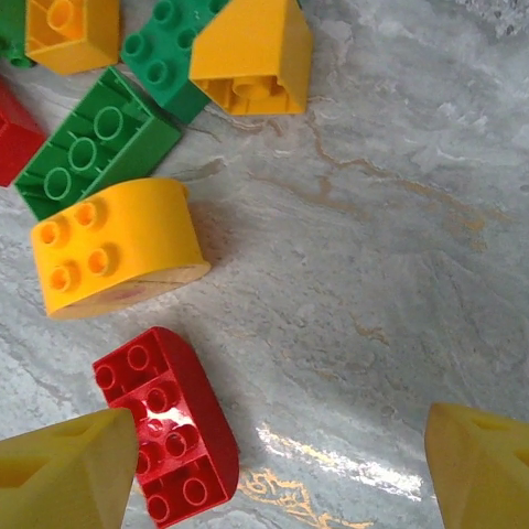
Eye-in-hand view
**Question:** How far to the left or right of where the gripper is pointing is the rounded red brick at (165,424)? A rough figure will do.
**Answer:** Left 4 cm

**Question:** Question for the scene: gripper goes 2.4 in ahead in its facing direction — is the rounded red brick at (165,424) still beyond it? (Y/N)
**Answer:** N

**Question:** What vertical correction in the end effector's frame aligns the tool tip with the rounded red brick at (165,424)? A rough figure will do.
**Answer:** Down 4 cm

